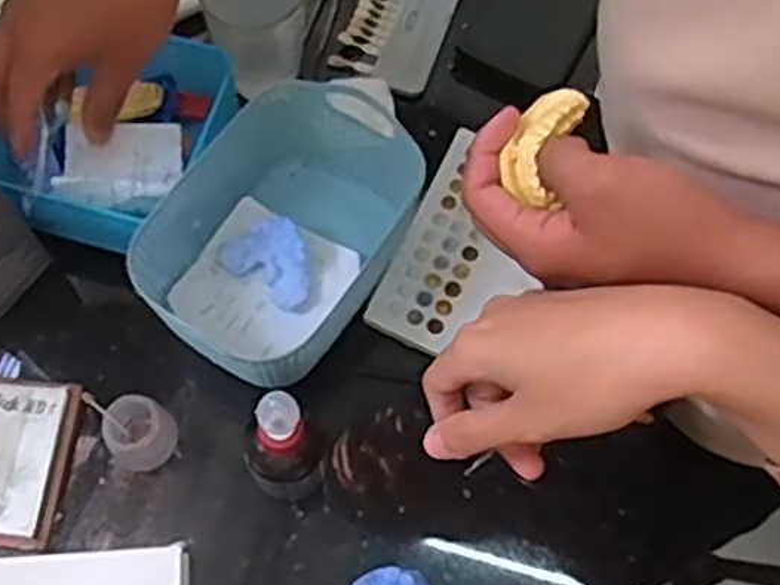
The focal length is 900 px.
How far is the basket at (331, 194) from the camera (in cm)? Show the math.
Edges: (382, 103), (190, 347)
True size ≈ 18.6 cm
Apparent size = √((382 - 190)² + (347 - 103)²) = 310 px
Distance from the camera = focal length · true size / apparent size = 900 · 18.6 / 310 = 54.0 cm
